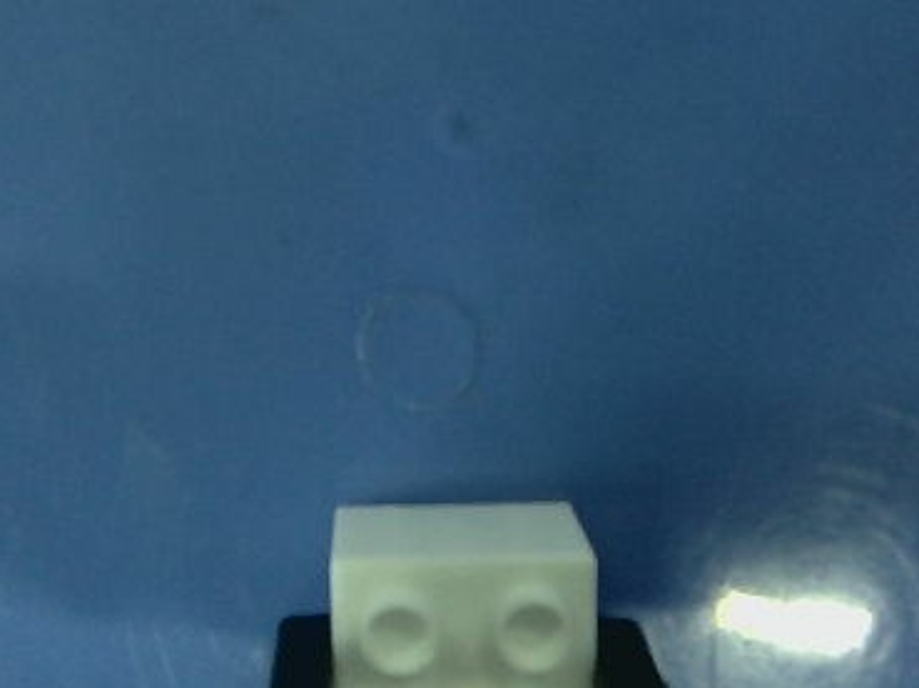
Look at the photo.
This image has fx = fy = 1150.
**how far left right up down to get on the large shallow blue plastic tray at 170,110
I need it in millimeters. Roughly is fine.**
left 40; up 78

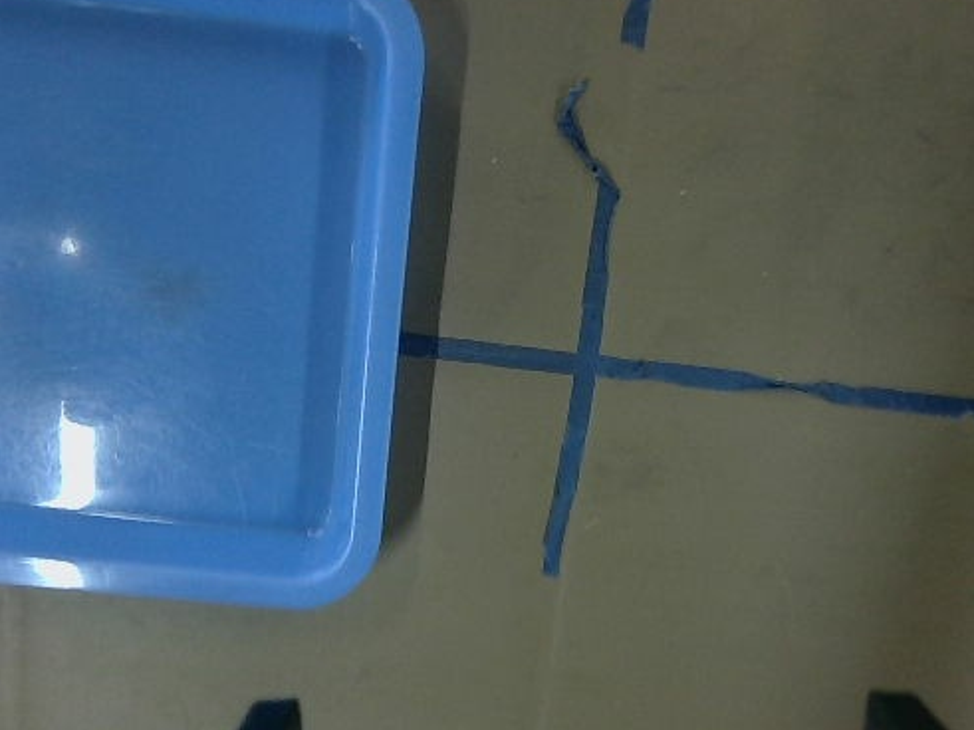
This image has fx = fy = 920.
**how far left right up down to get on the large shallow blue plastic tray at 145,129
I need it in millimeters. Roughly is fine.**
left 163; up 137

